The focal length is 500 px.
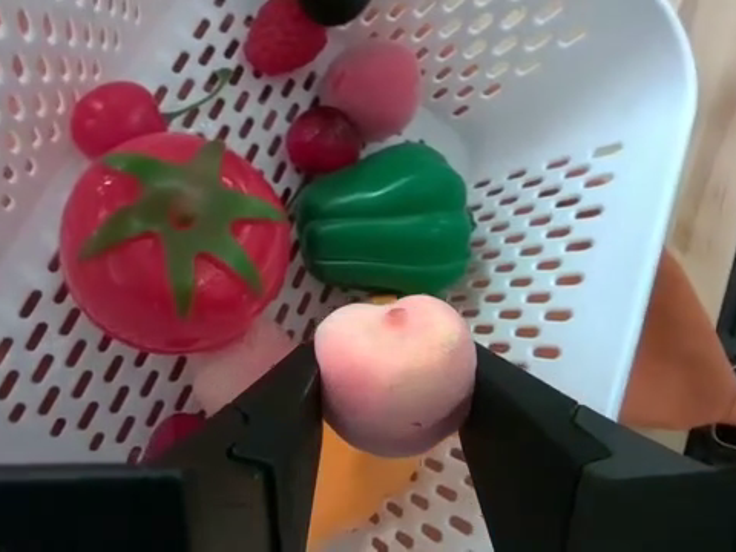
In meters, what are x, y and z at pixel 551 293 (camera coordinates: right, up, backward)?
(0.053, -0.005, -0.147)

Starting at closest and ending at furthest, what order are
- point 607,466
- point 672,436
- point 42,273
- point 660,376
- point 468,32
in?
1. point 607,466
2. point 42,273
3. point 468,32
4. point 660,376
5. point 672,436

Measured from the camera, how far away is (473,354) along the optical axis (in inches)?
3.77

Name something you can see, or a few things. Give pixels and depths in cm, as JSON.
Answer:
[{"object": "green pepper", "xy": [385, 230], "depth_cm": 14.9}, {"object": "pale pink round fruit", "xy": [393, 376], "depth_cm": 8.9}, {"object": "red tomato", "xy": [170, 238], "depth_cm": 11.0}]

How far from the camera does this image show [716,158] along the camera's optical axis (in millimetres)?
291

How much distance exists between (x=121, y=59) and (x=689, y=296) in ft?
0.754

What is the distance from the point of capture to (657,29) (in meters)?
0.140

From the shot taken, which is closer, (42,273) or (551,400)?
(551,400)

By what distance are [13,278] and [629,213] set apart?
17.1 cm

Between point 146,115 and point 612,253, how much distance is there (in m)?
0.133

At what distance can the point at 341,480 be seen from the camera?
135 millimetres

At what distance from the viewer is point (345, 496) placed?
13.5 centimetres

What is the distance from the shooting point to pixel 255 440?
0.206ft

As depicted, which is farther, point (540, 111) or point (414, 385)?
point (540, 111)

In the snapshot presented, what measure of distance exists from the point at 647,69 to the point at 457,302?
0.091 meters

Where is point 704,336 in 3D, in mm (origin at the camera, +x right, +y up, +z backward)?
(142, -26, -213)

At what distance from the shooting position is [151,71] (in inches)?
6.07

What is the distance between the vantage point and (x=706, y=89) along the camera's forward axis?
0.292 metres
